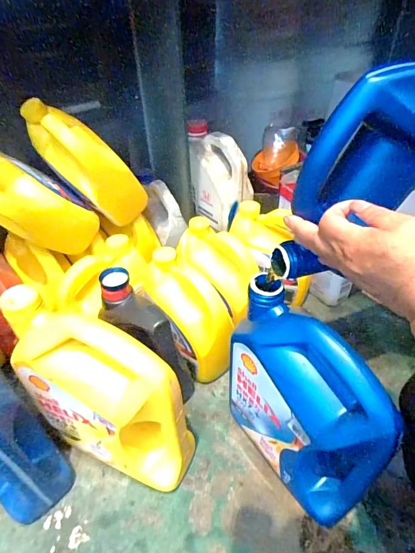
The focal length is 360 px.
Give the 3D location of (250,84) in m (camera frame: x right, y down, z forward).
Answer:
(0.126, -0.565, 1.060)

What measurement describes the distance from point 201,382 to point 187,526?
0.228 metres

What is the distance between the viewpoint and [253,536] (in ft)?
1.643

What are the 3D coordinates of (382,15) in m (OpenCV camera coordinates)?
(0.548, -0.818, 1.128)

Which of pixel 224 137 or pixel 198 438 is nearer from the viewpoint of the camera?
pixel 198 438

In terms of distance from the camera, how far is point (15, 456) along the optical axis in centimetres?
43.3

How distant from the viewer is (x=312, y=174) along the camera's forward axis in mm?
357

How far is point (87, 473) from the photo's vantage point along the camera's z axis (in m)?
0.567

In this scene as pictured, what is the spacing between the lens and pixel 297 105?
1221 mm

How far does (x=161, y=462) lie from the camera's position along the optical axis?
1.714 ft

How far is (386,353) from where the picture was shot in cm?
72.0

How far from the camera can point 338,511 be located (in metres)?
0.484

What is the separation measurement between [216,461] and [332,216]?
17.24 inches

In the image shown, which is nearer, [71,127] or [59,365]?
[59,365]

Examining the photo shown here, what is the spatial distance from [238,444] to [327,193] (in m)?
0.433

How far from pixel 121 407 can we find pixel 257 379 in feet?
0.582

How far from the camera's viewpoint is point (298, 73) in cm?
112.9

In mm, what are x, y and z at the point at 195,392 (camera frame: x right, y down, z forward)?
(-23, 215, 668)

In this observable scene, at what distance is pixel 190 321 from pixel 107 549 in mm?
339

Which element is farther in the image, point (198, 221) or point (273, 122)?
point (273, 122)

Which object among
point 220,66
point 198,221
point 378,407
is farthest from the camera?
point 220,66

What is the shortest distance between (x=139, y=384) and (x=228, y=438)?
0.269m

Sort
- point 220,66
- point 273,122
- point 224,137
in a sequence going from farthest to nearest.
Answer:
point 273,122, point 220,66, point 224,137
